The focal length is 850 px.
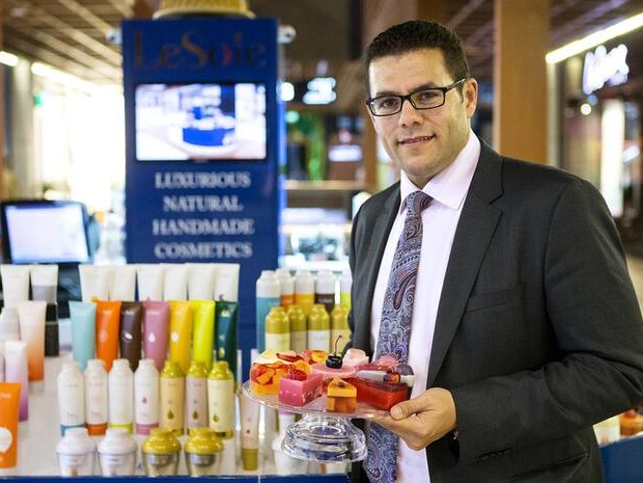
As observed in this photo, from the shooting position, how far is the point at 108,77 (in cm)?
2467

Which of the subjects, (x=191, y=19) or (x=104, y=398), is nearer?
(x=104, y=398)

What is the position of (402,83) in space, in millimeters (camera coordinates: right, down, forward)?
(149, -289, 1557)

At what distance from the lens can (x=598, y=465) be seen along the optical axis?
1.71 m

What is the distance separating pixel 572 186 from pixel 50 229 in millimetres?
3538

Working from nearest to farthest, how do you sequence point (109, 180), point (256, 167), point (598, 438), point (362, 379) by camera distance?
point (362, 379), point (598, 438), point (256, 167), point (109, 180)

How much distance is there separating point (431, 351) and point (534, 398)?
197 mm

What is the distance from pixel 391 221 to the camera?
1857 mm

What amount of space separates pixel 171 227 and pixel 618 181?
1377 cm

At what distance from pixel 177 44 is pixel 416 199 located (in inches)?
133

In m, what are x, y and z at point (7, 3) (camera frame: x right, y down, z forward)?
(-5.10, -3.86, 13.59)

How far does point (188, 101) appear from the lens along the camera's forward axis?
472cm

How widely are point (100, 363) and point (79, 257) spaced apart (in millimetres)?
2333

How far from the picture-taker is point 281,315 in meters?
2.45

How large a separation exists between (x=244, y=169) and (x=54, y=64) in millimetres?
18272

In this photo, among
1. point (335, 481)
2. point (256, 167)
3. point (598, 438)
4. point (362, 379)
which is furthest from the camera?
point (256, 167)

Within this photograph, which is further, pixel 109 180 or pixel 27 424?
pixel 109 180

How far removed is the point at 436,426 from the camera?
4.63 feet

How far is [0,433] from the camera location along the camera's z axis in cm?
226

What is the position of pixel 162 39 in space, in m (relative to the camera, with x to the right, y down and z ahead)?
(-0.90, -1.14, 4.76)

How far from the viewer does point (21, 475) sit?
7.54 feet

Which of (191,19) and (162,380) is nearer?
(162,380)

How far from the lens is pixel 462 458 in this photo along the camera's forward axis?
1.47 metres
